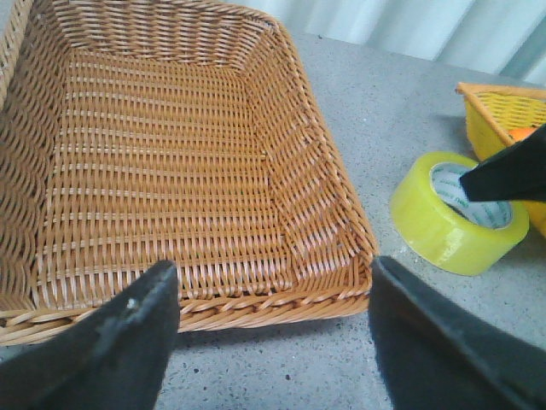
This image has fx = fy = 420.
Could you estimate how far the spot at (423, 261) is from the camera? About 0.375 m from the camera.
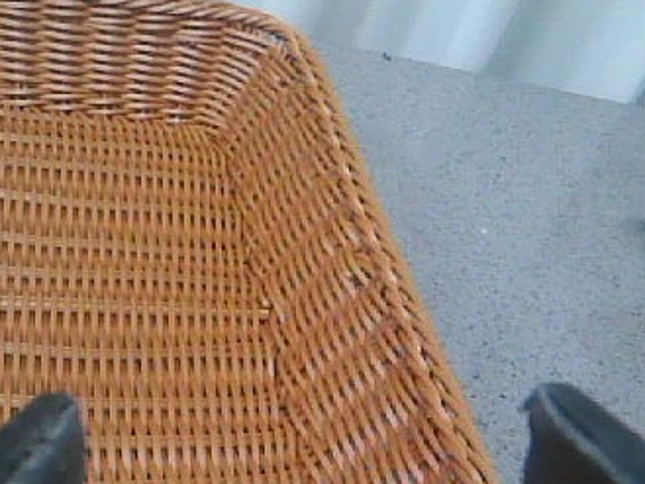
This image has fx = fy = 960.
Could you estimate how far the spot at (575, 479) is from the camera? About 0.096 m from the camera.
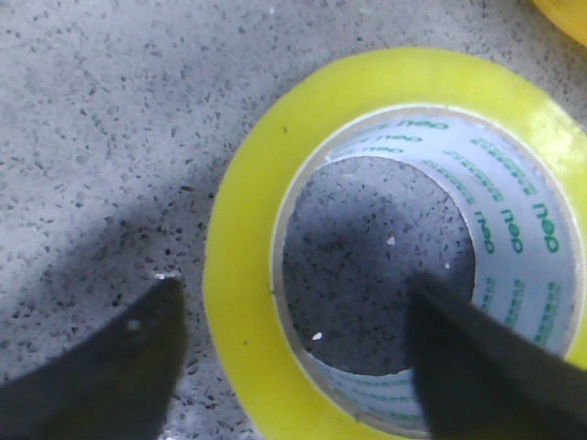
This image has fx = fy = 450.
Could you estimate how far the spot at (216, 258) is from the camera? About 0.099 m from the camera.
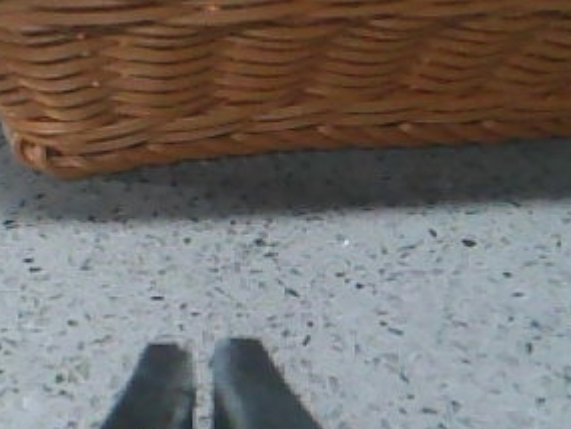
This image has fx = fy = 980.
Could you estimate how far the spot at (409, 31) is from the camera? About 0.197 m from the camera.
